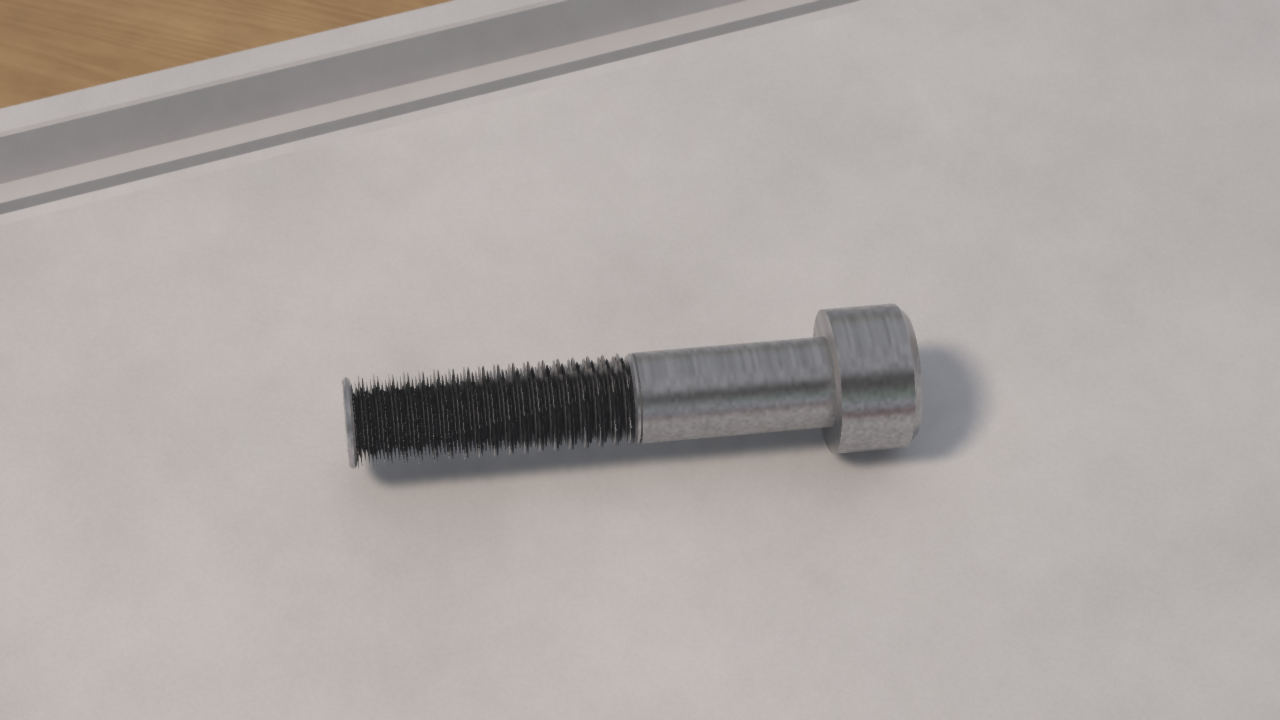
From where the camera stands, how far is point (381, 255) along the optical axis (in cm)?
64.2

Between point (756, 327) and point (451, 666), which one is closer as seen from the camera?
point (451, 666)

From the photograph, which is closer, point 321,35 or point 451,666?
point 451,666

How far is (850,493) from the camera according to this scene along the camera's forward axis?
23.62 inches

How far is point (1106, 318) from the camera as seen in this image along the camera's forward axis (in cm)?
63.6

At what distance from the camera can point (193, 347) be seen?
0.621m

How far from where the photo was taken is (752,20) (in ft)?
3.004

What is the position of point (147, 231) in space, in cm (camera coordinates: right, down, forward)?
(-11.3, -2.9, 64.4)

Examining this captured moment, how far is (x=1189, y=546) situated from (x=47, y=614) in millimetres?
238

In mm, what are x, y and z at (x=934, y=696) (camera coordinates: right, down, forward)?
(59, 68, 566)

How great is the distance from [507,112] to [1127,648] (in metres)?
0.203

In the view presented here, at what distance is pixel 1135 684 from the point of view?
1.868 ft

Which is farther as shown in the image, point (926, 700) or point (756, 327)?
point (756, 327)

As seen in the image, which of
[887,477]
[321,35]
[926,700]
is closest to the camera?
[926,700]

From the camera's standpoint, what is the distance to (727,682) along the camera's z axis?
566 millimetres

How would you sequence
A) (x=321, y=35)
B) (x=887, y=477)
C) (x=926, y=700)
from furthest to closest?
1. (x=321, y=35)
2. (x=887, y=477)
3. (x=926, y=700)

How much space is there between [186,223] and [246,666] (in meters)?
0.126

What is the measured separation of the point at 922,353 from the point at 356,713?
15.5 cm

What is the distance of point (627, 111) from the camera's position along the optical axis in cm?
67.6

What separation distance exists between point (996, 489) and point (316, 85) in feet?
1.124

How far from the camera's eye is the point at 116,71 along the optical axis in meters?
2.742

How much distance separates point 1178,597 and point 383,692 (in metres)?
0.166

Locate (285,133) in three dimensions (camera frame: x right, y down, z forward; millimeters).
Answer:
(-110, -70, 871)
